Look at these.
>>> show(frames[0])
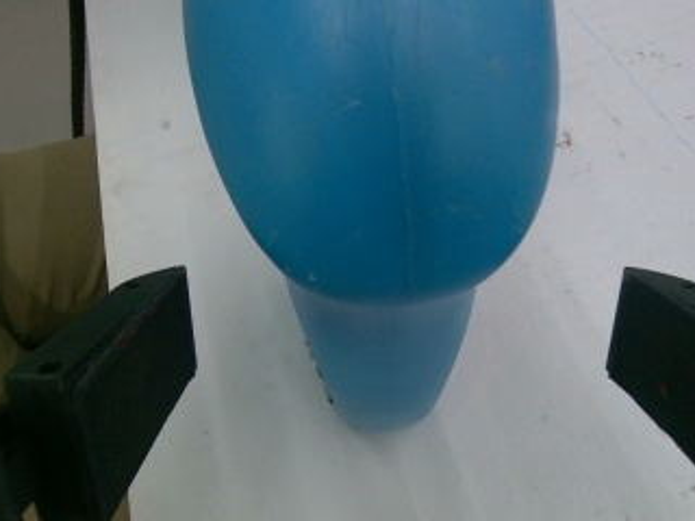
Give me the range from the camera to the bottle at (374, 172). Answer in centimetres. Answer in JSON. {"value_cm": 5.5}
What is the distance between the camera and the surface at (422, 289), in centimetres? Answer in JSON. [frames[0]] {"value_cm": 6.3}
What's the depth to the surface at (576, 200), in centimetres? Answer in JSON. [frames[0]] {"value_cm": 23.3}
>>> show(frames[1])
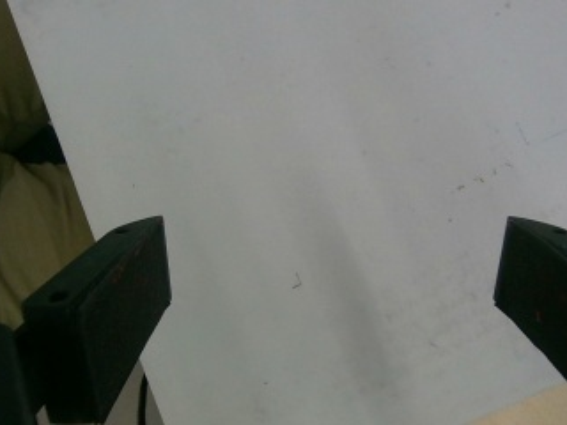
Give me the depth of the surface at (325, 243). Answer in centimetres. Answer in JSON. {"value_cm": 21.8}
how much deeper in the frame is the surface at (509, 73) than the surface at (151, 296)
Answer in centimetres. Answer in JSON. {"value_cm": 12.6}
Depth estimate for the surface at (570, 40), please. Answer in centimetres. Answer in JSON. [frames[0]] {"value_cm": 28.8}
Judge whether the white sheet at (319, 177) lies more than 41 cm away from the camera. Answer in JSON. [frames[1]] {"value": false}
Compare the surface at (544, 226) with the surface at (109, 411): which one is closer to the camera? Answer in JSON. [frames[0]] {"value": "surface at (109, 411)"}
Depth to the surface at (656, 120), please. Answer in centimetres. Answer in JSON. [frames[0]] {"value_cm": 25.3}
